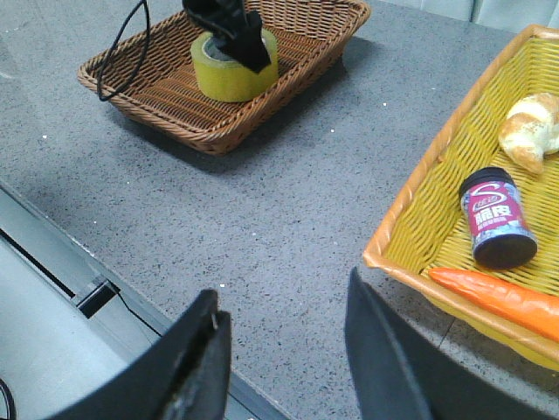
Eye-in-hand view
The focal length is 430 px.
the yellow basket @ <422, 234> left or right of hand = right
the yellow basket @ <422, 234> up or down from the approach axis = down
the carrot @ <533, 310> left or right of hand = right
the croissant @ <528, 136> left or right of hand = right
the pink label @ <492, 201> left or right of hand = right
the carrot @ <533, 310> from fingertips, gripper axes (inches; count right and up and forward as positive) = (7.1, -4.4, 6.6)
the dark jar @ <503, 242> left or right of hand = right
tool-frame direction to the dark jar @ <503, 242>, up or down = down
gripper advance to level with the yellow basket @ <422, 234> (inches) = 9.3
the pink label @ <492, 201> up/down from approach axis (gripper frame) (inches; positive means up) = -2.3
